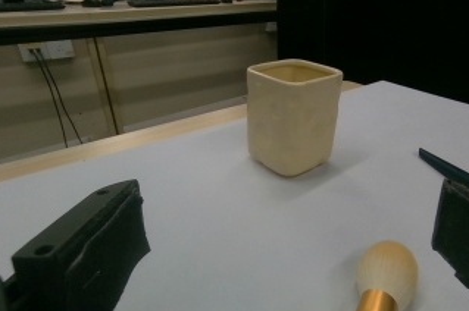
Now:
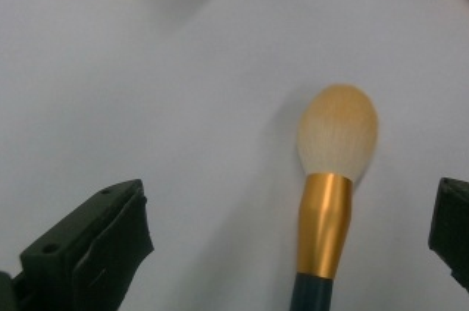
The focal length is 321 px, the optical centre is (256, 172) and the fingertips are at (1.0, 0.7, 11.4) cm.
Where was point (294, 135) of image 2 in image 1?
[356, 277]
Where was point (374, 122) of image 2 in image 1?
[413, 263]
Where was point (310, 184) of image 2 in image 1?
[365, 296]
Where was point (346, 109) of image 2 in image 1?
[391, 250]
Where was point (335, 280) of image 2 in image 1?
out of view
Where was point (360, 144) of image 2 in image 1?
[403, 275]
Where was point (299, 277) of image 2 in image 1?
out of view
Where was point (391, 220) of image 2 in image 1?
out of view
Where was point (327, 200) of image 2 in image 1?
[377, 307]
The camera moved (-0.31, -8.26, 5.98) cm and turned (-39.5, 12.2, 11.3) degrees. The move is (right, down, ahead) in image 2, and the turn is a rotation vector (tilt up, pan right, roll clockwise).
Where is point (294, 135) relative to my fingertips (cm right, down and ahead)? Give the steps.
Match in image 1: (356, 277)
Lens distortion: small
Without the rotation = (356, 277) rotated by (39.5, -12.2, -11.3) degrees = (280, 32)
Parallax in y = 32 - 135 = -103 px
Pixels from centre = 32 - 172 = -140 px
Depth = (focal length × move down - pixels from centre × move ahead) / parallax = (321 × (-8.26) - (-140) × 5.98) / (-103) = (-2651.46 - (-837.2)) / (-103) = -1814.26 / (-103) = 17.6 cm
Right of the camera = (x - centre x) × depth / focal length = (294 - 256) × 17.6 / 321 = 2.1 cm
Down from the camera = (y - centre y) × depth / focal length = (135 - 172) × 17.6 / 321 = -2.0 cm
From the fingertips = (right, down, depth) - fingertips = (2.1, -2.0, 17.6) - (1.0, 0.7, 11.4) = (1.1, -2.7, 6.2) cm
Between the fingers? no
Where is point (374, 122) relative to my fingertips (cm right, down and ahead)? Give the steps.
Match in image 1: (413, 263)
Lens distortion: small
Without the rotation = (413, 263) rotated by (39.5, -12.2, -11.3) degrees = (334, 6)
Parallax in y = 6 - 122 = -116 px
Pixels from centre = 6 - 172 = -166 px
Depth = (focal length × move down - pixels from centre × move ahead) / parallax = (321 × (-8.26) - (-166) × 5.98) / (-116) = (-2651.46 - (-992.68)) / (-116) = -1658.78 / (-116) = 14.3 cm
Right of the camera = (x - centre x) × depth / focal length = (374 - 256) × 14.3 / 321 = 5.3 cm
Down from the camera = (y - centre y) × depth / focal length = (122 - 172) × 14.3 / 321 = -2.2 cm
From the fingertips = (right, down, depth) - fingertips = (5.3, -2.2, 14.3) - (1.0, 0.7, 11.4) = (4.3, -2.9, 2.9) cm
Between the fingers? no
